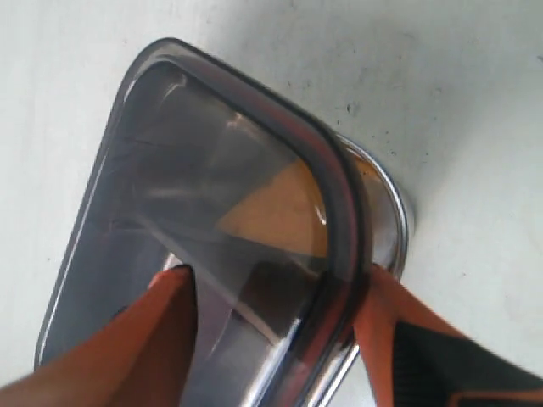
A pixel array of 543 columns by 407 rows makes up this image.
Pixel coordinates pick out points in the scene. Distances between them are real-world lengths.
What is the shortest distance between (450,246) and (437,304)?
27 mm

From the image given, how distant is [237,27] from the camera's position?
252mm

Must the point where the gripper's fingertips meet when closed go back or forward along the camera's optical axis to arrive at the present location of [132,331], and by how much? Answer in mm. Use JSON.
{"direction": "back", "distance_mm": 38}

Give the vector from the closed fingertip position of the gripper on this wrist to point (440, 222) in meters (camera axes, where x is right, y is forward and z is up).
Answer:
(0.075, 0.070, 0.014)

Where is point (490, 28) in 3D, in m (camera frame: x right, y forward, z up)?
(0.095, 0.181, 0.067)

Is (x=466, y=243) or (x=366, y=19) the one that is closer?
(x=466, y=243)

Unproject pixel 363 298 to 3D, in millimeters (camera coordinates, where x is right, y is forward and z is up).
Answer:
(24, 106, -29)

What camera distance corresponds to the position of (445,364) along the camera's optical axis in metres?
0.07

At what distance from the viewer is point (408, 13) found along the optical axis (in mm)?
200

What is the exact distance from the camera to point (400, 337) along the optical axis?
3.25 inches

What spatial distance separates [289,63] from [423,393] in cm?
19.2

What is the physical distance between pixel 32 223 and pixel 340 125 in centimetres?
28.9

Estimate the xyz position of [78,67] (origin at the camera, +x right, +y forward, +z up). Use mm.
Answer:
(-151, 331, 92)

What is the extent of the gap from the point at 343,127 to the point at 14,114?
0.31 meters

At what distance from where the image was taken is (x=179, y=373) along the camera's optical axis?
101 mm

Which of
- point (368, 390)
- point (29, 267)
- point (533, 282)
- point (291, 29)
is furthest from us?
point (29, 267)

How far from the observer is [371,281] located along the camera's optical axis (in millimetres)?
104

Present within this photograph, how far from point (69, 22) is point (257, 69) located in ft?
0.62

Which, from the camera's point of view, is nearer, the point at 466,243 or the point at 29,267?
the point at 466,243

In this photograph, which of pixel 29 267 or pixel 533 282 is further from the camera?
pixel 29 267

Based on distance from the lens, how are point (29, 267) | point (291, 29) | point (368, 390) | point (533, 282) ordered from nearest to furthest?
1. point (533, 282)
2. point (368, 390)
3. point (291, 29)
4. point (29, 267)

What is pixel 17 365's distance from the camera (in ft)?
1.23

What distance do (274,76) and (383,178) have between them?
8.6 centimetres

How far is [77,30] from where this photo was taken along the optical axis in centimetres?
33.2

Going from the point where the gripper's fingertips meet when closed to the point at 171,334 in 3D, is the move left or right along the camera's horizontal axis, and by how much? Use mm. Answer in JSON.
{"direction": "left", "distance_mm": 24}

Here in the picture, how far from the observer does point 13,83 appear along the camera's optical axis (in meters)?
0.38

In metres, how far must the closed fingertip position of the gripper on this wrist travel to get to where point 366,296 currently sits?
0.03
